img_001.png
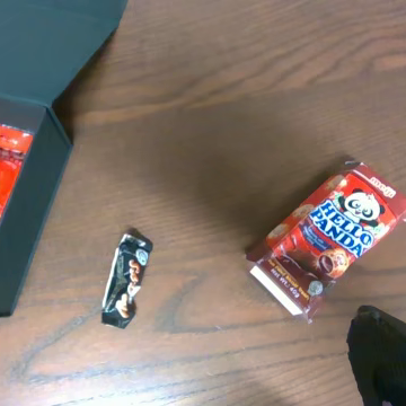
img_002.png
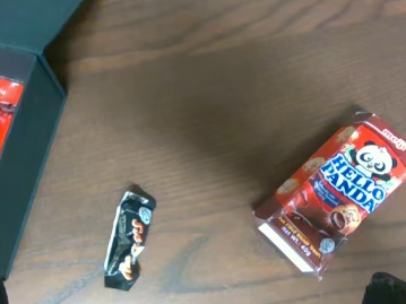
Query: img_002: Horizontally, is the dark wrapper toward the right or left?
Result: Left.
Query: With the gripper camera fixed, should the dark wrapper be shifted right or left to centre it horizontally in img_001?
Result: Right.
